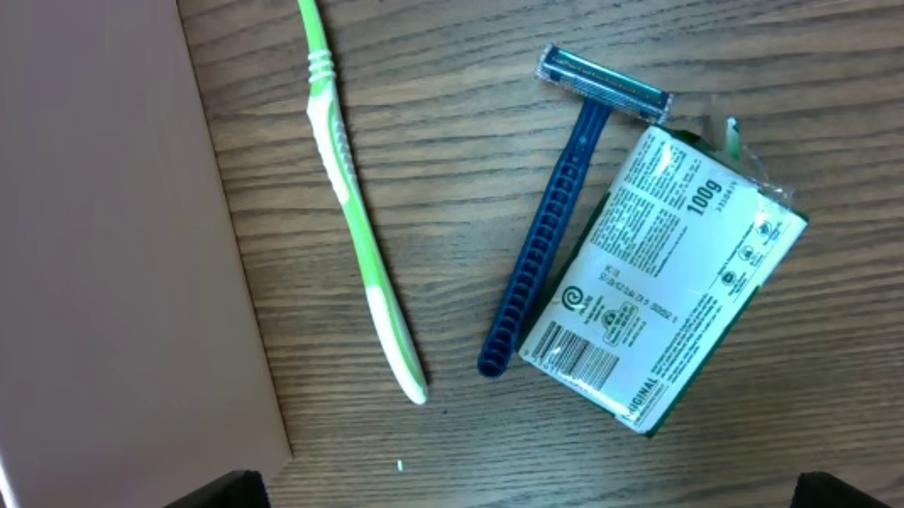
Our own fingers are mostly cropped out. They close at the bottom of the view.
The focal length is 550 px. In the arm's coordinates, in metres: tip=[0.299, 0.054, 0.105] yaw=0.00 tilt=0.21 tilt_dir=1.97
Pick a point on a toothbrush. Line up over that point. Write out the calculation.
Toothbrush: at (324, 107)
Where the gripper would land: (543, 346)
Offset right in the image ≈ -0.078 m
Offset up in the image ≈ 0.078 m
Image right, in the arm's axes = (cos(yaw), sin(yaw)) = (cos(0.00), sin(0.00)) = (1.000, 0.000)
Image up, in the arm's axes = (-sin(yaw), cos(yaw)) = (0.000, 1.000)
Move = offset right × image right + offset up × image up = -0.078 × (1.000, 0.000) + 0.078 × (0.000, 1.000) = (-0.078, 0.078) m
Target = tip + move = (0.299, 0.054) + (-0.078, 0.078) = (0.221, 0.132) m
Distance to move = √((-0.078)² + 0.078²) = 0.110 m
Lined up to begin with (within 0.02 m)? 0.110 ≥ 0.02, so no
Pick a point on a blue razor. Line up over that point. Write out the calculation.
Blue razor: at (610, 90)
Where the gripper would land: (543, 346)
Offset right in the image ≈ 0.019 m
Offset up in the image ≈ 0.081 m
Image right, in the arm's axes = (cos(yaw), sin(yaw)) = (cos(0.00), sin(0.00)) = (1.000, 0.000)
Image up, in the arm's axes = (-sin(yaw), cos(yaw)) = (0.000, 1.000)
Move = offset right × image right + offset up × image up = 0.019 × (1.000, 0.000) + 0.081 × (0.000, 1.000) = (0.019, 0.081) m
Target = tip + move = (0.299, 0.054) + (0.019, 0.081) = (0.318, 0.135) m
Distance to move = √(0.019² + 0.081²) = 0.083 m
Lined up to begin with (within 0.02 m)? 0.083 ≥ 0.02, so no
